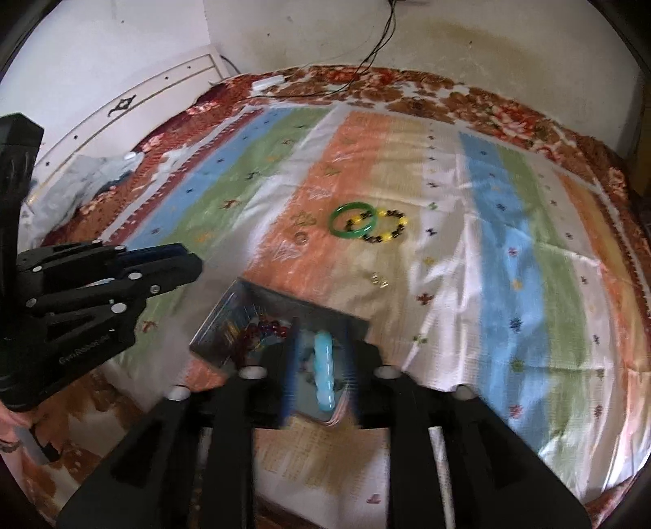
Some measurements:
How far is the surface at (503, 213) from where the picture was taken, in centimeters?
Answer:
35.4 cm
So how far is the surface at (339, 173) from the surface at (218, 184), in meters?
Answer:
0.239 m
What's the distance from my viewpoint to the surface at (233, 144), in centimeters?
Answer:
55.3 cm
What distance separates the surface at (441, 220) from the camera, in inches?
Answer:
13.7 in
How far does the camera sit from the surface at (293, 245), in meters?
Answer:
0.340 m
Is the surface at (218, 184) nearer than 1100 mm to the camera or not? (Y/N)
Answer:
Y
